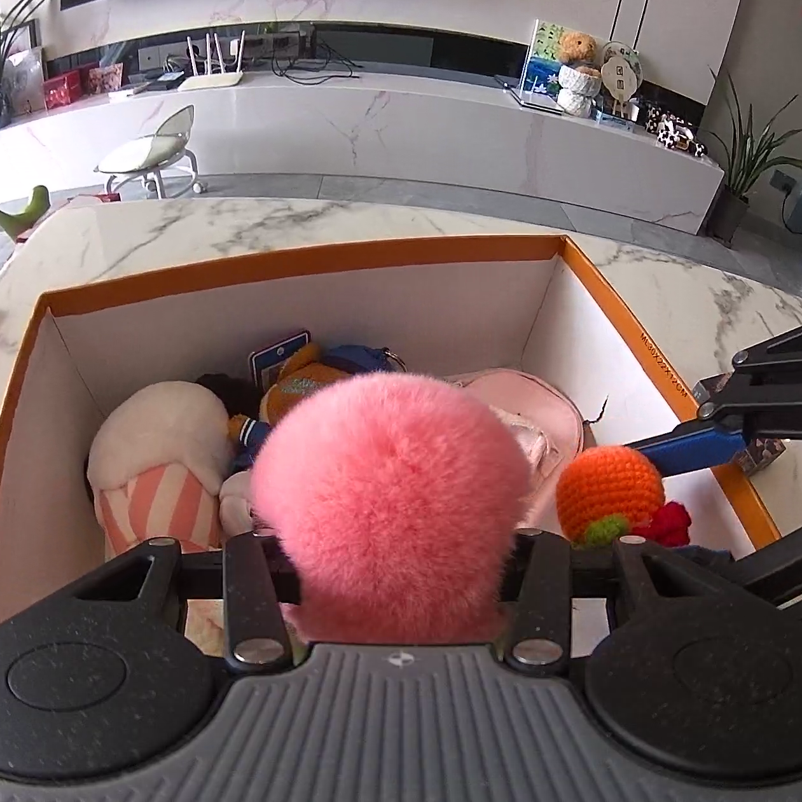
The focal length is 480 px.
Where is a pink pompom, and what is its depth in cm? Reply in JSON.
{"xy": [392, 484], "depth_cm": 10.0}
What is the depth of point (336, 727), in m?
0.043
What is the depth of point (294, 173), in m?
1.364
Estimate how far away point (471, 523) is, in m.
0.100
